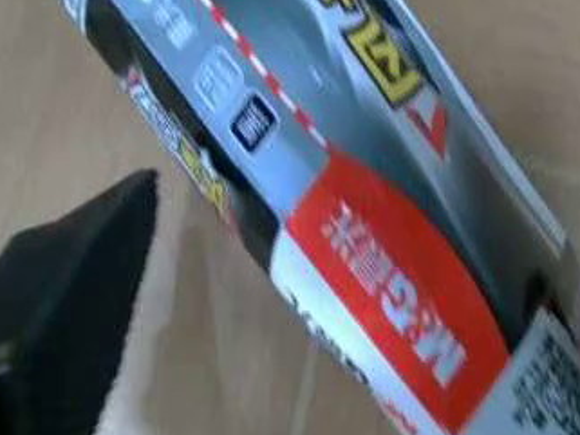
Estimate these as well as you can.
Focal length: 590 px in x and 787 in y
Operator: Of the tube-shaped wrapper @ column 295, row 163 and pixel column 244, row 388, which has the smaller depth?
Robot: the tube-shaped wrapper @ column 295, row 163
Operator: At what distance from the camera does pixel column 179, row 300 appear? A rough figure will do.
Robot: 6 in
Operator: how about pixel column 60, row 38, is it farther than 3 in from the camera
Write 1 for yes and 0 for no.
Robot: 1
